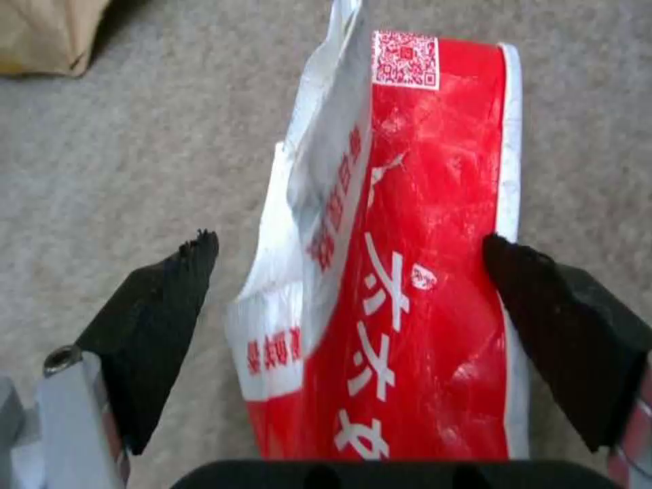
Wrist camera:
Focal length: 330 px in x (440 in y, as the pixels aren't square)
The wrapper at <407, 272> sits 4.8 inches from the camera.
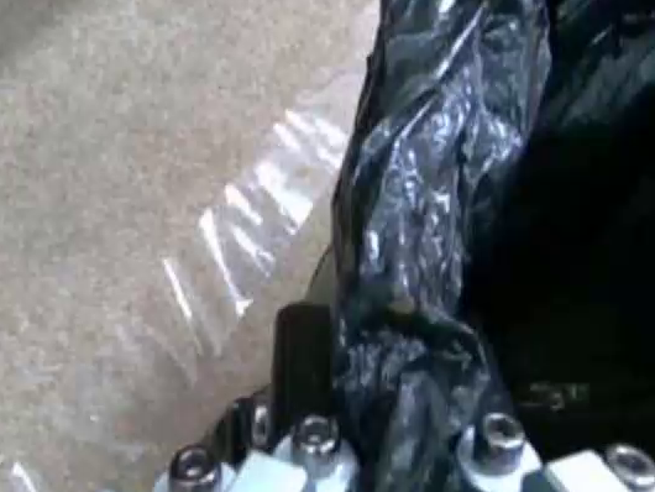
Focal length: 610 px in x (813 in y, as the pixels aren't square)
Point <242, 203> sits 15.7 inches from the camera.
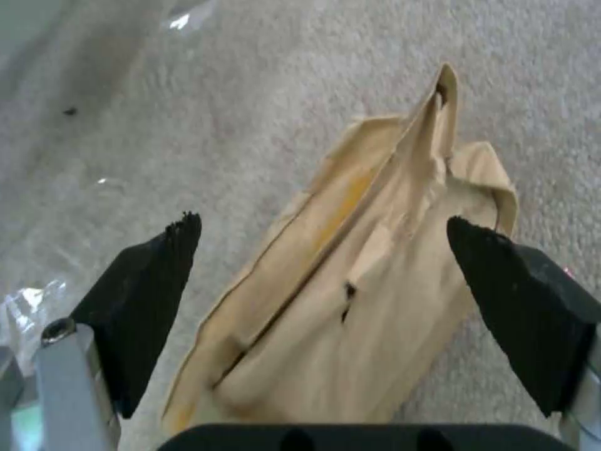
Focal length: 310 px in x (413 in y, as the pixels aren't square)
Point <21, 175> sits 10.5 inches from the camera.
